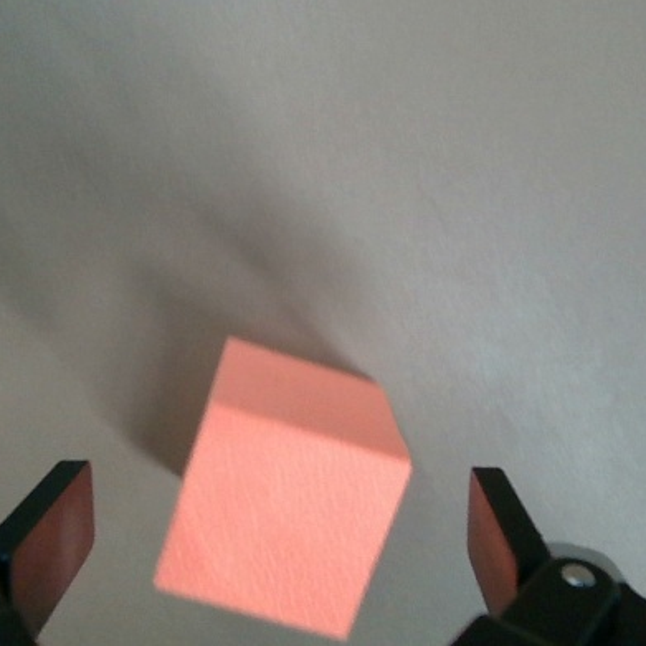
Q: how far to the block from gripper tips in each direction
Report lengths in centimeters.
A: Right: 0.3 centimeters, up: 0.2 centimeters, forward: 1.1 centimeters
